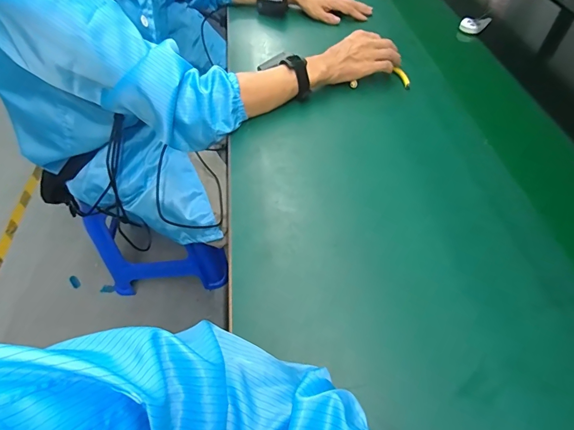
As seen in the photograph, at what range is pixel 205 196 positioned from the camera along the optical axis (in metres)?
0.803

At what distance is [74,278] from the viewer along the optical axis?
4.145 ft

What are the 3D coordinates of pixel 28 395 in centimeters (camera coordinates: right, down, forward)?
(-13.0, 9.1, 18.1)

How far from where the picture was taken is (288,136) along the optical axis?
0.567m

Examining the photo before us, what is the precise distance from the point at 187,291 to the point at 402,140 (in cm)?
97.7

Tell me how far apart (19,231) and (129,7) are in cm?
107.1

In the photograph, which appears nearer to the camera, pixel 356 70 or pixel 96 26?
pixel 96 26

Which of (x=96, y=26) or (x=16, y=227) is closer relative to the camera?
(x=96, y=26)

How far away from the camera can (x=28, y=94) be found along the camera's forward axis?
65.4 centimetres

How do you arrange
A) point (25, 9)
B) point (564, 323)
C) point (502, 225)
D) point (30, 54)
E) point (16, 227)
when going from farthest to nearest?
point (16, 227) > point (30, 54) > point (25, 9) > point (502, 225) > point (564, 323)

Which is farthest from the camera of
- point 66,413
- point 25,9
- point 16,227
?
point 16,227

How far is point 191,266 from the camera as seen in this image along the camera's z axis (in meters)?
1.139

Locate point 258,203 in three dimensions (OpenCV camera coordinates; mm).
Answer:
(-38, -16, 478)

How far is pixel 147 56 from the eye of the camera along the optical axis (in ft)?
1.652

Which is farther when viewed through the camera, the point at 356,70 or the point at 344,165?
the point at 356,70

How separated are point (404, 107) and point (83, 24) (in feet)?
1.615

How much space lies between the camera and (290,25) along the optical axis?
83.1 centimetres

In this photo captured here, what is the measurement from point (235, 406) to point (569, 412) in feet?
1.009

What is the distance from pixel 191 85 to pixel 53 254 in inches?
42.54

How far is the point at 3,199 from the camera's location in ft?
5.344

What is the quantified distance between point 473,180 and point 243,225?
0.315 m

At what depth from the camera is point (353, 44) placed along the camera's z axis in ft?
2.008

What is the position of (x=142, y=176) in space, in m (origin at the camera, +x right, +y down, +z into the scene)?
(-0.316, -0.083, 0.789)
